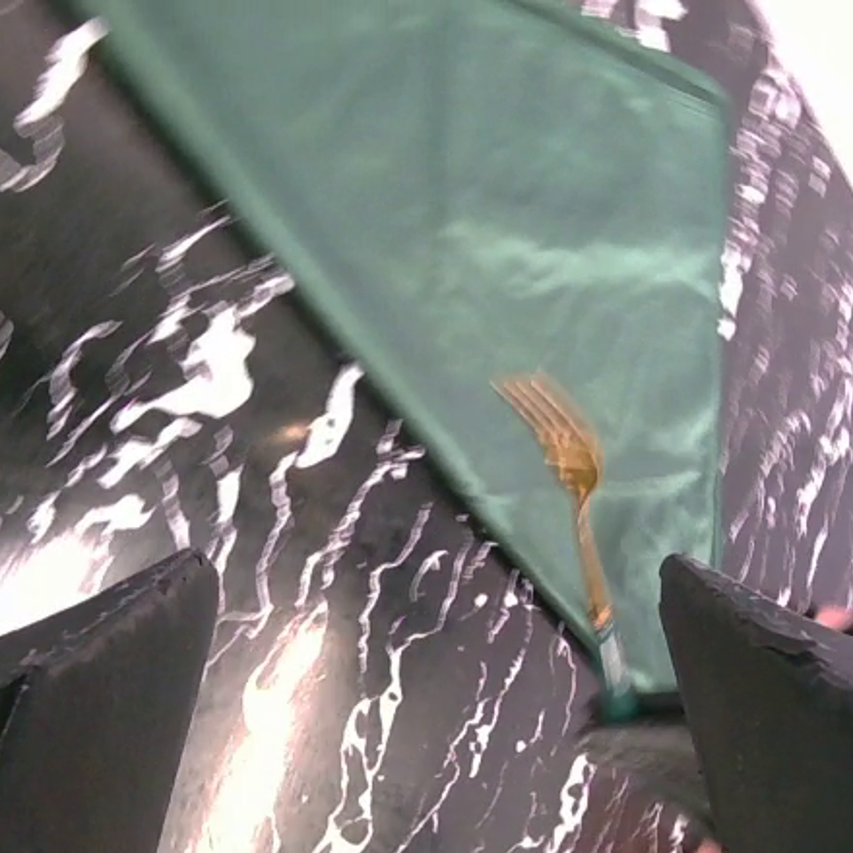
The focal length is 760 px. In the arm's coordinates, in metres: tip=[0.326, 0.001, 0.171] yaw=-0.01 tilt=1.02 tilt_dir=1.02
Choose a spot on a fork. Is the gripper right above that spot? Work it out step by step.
Fork: pixel (563, 435)
Spot straight below the gripper: (153, 505)
Error right in the image ≈ 0.216 m
Error up in the image ≈ 0.028 m
Image right, in the arm's axes = (cos(yaw), sin(yaw)) = (cos(-0.01), sin(-0.01)) = (1.000, -0.010)
Image up, in the arm's axes = (-sin(yaw), cos(yaw)) = (0.010, 1.000)
Move = error right × image right + error up × image up = 0.216 × (1.000, -0.010) + 0.028 × (0.010, 1.000) = (0.216, 0.026) m
Goal = tip + move = (0.326, 0.001) + (0.216, 0.026) = (0.542, 0.027) m
Distance to move = √(0.216² + 0.026²) = 0.218 m
Lined up (within 0.02 m)? 0.218 ≥ 0.02, so no
